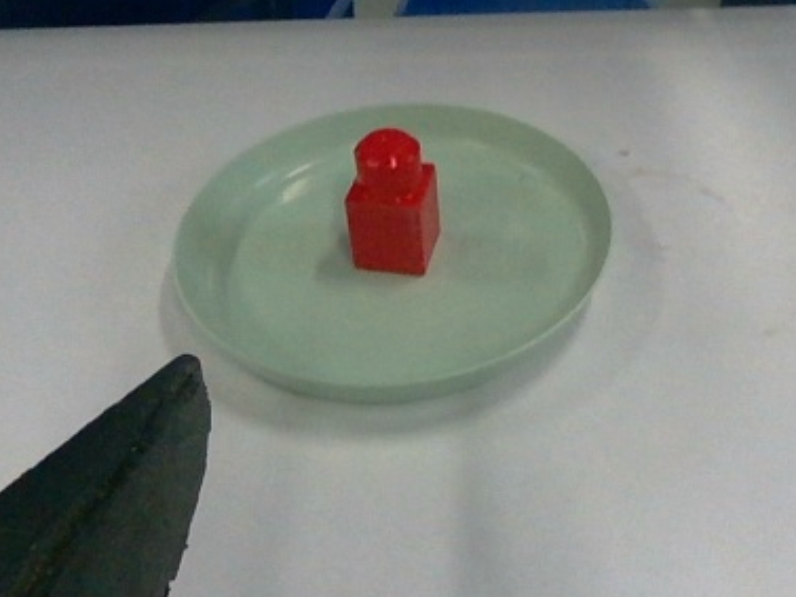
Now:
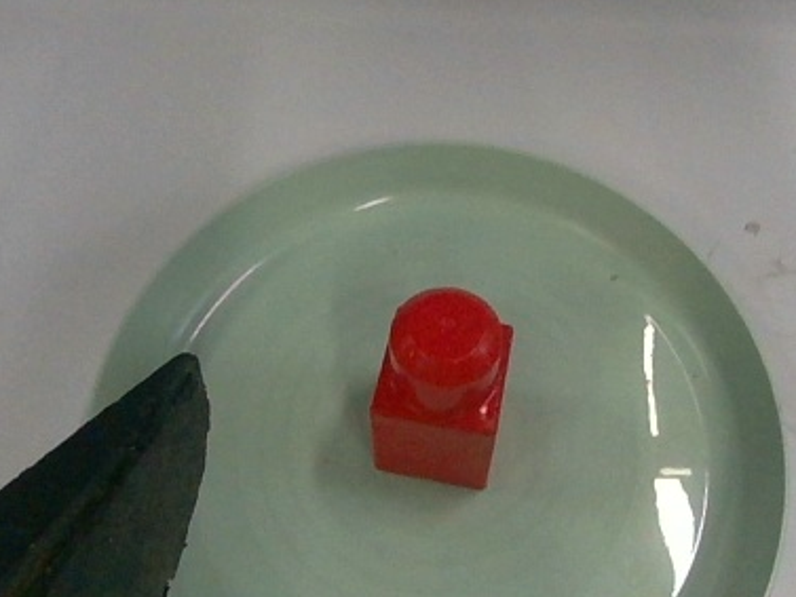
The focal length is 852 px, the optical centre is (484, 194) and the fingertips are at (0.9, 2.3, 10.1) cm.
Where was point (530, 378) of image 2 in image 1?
[460, 225]
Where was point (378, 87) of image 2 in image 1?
[375, 93]
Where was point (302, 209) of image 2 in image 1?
[316, 146]
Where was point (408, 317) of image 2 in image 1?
[365, 146]
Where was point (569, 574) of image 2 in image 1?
[470, 311]
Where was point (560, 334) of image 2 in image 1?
[481, 205]
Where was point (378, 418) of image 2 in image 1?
[349, 208]
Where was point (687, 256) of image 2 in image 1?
[565, 152]
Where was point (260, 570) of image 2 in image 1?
[280, 315]
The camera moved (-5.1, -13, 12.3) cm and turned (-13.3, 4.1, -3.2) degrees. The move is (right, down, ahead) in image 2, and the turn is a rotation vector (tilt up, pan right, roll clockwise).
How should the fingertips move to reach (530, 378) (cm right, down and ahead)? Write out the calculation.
Same point in image 1: (460, 225)
Lens distortion: small
With the camera's turn undone = (460, 225) rotated by (13.3, -4.1, 3.2) degrees = (401, 22)
Disparity in y = 22 − 378 = -356 px
Pixels from centre = 22 − 194 = -172 px
Depth = (focal length × move down − pixels from centre × move ahead) ÷ disparity = (852 × (-13) − (-172) × 12.3) ÷ (-356) = (-11076 − (-2115.6)) ÷ (-356) = -8960.4 ÷ (-356) = 25.2 cm
Right of the camera = (x − centre x) × depth ÷ focal length = (530 − 484) × 25.2 ÷ 852 = 1.4 cm
Down from the camera = (y − centre y) × depth ÷ focal length = (378 − 194) × 25.2 ÷ 852 = 5.4 cm
From the fingertips = (right, down, depth) − fingertips = (1.4, 5.4, 25.2) − (0.9, 2.3, 10.1) = (0.5, 3.1, 15.1) cm
Between the fingers? no
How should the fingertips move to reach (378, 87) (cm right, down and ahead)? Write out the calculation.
Same point in image 1: (375, 93)
Lens distortion: small
With the camera's turn undone = (375, 93) rotated by (13.3, -4.1, 3.2) degrees = (316, -128)
Disparity in y = -128 − 87 = -215 px
Pixels from centre = -128 − 194 = -322 px
Depth = (focal length × move down − pixels from centre × move ahead) ÷ disparity = (852 × (-13) − (-322) × 12.3) ÷ (-215) = (-11076 − (-3960.6)) ÷ (-215) = -7115.4 ÷ (-215) = 33.1 cm
Right of the camera = (x − centre x) × depth ÷ focal length = (378 − 484) × 33.1 ÷ 852 = -4.1 cm
Down from the camera = (y − centre y) × depth ÷ focal length = (87 − 194) × 33.1 ÷ 852 = -4.2 cm
From the fingertips = (right, down, depth) − fingertips = (-4.1, -4.2, 33.1) − (0.9, 2.3, 10.1) = (-5.0, -6.5, 23.0) cm
Between the fingers? no
